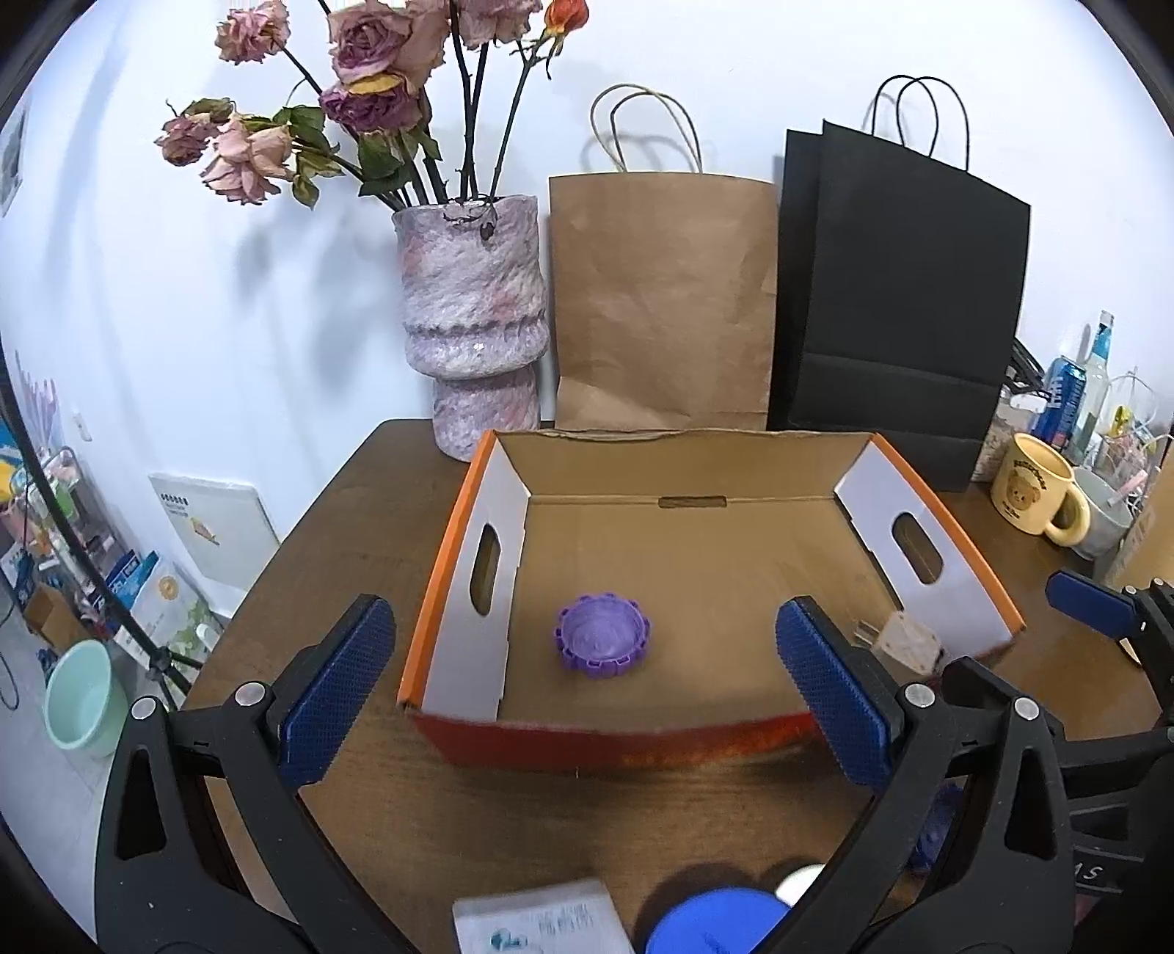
- So how far away from us is the pink vase in this picture in cm? Reply in plain English.
- About 32.7cm.
- Which of these two is further from the camera: the open cardboard box, the brown paper bag seen at (661,300)? Reply in plain English.
- The brown paper bag, by depth.
- How wide is the purple toothed cap from the gripper's point of view in cm? Reply in plain English.
- About 5.3cm, judging by the image.
- Tell me the distance from the camera to the purple toothed cap. Report lengths in cm. Reply in plain English.
- Depth: 23.5cm.
- How much distance lies between the black paper bag seen at (896,293) and the white plug adapter seen at (908,639), point to point in cm? Reply in plain English.
- 26.9cm
